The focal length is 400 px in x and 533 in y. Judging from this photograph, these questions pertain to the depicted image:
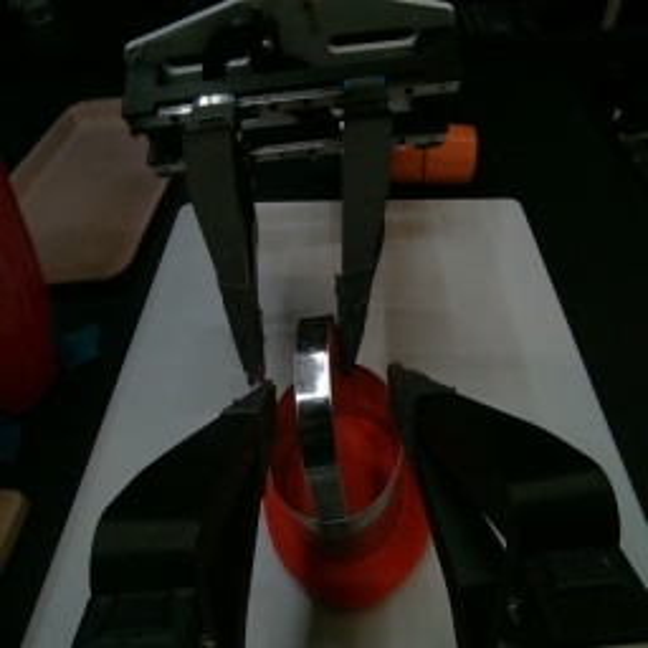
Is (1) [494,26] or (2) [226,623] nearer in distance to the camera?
(2) [226,623]

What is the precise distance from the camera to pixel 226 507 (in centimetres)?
8.7

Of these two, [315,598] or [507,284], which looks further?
[507,284]

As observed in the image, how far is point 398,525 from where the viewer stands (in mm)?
158

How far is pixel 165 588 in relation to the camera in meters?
0.069

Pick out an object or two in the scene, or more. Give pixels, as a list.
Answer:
- cutter (315, 406)

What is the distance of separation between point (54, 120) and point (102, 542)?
18.22 inches

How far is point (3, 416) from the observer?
209 millimetres

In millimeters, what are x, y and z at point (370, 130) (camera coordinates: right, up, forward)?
(16, 55, 146)

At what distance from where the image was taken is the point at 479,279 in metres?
0.251

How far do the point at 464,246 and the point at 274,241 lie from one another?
0.430ft

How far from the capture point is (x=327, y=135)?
0.520 ft

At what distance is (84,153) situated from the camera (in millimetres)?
368

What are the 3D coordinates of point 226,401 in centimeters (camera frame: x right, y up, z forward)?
(-5.4, -2.9, 21.2)

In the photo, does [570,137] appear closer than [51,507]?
No

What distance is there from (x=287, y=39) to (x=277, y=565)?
0.157m

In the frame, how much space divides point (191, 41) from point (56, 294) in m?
0.187

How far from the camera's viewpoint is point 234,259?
16.4cm
